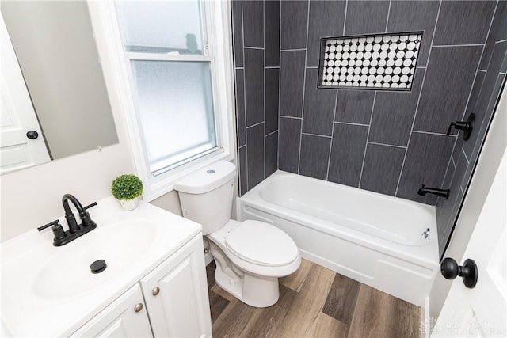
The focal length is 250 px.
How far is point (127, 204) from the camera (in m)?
1.141
